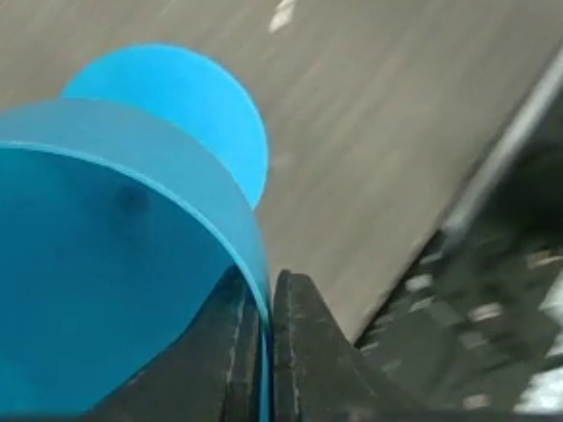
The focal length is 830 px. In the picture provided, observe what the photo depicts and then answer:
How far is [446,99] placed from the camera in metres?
0.516

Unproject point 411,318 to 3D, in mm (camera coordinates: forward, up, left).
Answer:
(495, -63, -77)

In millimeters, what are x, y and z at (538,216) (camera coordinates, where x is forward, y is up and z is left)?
(503, -3, -155)

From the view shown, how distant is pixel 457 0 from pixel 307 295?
0.436 metres

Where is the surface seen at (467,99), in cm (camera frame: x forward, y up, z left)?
(52.1, 7.0, -11.6)

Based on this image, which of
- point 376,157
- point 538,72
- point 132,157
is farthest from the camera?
point 538,72

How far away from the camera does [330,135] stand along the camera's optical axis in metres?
0.488

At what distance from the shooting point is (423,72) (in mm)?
512

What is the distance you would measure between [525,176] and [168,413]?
1.502 feet

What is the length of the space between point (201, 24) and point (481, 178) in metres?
0.196

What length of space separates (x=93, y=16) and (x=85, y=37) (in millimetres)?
13

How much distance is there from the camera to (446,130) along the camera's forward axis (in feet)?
1.689

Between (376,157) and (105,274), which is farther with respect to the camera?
(376,157)

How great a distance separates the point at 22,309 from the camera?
18.1cm

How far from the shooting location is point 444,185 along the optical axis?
1.678 ft

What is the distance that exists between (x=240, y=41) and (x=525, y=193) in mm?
196

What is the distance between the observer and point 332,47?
492 millimetres

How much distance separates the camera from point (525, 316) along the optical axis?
20.20 inches

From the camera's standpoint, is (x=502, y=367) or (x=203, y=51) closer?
(x=203, y=51)

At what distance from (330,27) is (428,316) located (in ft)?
0.596

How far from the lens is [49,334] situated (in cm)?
18.3

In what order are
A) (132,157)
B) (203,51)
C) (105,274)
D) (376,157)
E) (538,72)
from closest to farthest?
1. (132,157)
2. (105,274)
3. (203,51)
4. (376,157)
5. (538,72)
